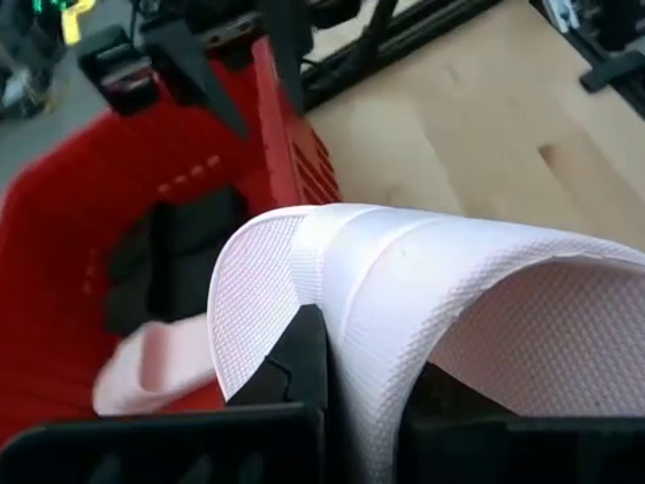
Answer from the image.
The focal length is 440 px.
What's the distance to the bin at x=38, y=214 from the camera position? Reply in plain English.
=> About 0.599 metres.
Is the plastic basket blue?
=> No, it's red.
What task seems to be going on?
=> A robot gripper seems to be moving a slide sandal into or out of a basket.
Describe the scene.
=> A black gripper holds a pale, textured slide sandal close to the camera. To the left is a red plastic basket with another pale pink slide and some dark items inside. A light wood surface is on the right, with black equipment along the top.
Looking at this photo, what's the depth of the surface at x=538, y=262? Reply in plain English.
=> 0.080 metres from the camera.
